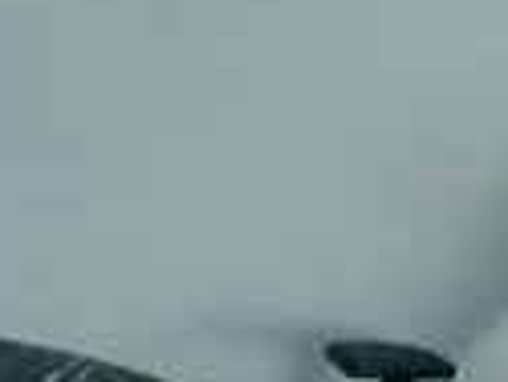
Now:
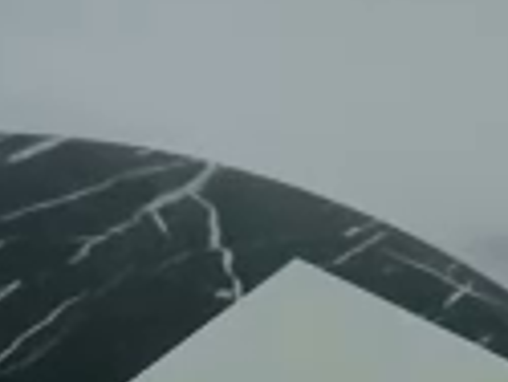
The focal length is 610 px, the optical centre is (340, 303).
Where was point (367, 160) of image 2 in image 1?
[78, 275]
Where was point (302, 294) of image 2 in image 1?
out of view
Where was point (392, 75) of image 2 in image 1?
[86, 184]
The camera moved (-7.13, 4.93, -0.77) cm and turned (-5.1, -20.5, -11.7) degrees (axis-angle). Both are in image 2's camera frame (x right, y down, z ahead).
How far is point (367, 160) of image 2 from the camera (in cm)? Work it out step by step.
Match in image 1: (78, 275)
Lens distortion: too large to triangulate
Depth by eye ~ 82.6 cm
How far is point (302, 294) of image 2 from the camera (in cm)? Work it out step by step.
Match in image 1: out of view, so can't triangulate
Depth by eye ~ 29.6 cm
